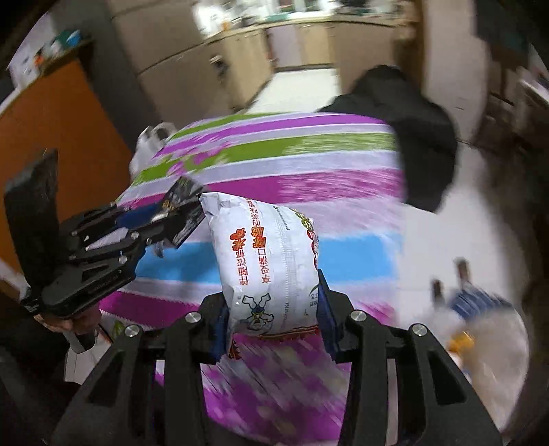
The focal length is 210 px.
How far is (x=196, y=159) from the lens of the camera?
1.389ft

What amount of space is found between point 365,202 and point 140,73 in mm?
967

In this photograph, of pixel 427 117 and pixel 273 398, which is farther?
pixel 427 117

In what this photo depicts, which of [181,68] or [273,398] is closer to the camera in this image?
[273,398]

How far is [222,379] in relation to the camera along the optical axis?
0.180 metres

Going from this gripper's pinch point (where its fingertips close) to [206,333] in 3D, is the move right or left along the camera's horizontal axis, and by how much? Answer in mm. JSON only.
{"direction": "left", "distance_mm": 28}

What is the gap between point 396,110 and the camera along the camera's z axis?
0.795 m

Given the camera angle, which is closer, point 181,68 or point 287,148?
point 287,148

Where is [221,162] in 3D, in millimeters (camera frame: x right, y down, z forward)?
(-109, -124, 391)

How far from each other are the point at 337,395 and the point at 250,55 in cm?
237.6

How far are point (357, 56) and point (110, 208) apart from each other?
166.8cm

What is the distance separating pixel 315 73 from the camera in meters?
2.196

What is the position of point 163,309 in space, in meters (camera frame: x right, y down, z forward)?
(-0.153, 0.113, 0.238)

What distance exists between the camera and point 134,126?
30.63 inches

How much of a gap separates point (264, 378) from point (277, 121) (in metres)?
0.483

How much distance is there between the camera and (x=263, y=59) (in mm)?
1926

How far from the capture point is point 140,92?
0.631 metres

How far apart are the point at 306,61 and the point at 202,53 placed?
212.5 cm

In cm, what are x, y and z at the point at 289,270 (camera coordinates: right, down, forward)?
(0.6, 2.0, 9.3)

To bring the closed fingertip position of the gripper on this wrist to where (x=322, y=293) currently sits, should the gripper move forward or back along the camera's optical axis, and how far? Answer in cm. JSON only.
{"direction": "back", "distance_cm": 3.4}

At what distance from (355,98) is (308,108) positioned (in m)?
0.644

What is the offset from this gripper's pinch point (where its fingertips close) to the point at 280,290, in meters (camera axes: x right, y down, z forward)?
(0.000, -0.008, -0.040)

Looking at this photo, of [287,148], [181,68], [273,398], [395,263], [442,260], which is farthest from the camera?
[181,68]

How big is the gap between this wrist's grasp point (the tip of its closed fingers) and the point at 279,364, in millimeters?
119

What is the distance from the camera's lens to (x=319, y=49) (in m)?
2.082

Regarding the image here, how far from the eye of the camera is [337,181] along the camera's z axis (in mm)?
305

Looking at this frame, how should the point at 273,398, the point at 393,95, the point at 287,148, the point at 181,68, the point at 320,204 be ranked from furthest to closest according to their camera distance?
the point at 393,95 → the point at 181,68 → the point at 287,148 → the point at 320,204 → the point at 273,398
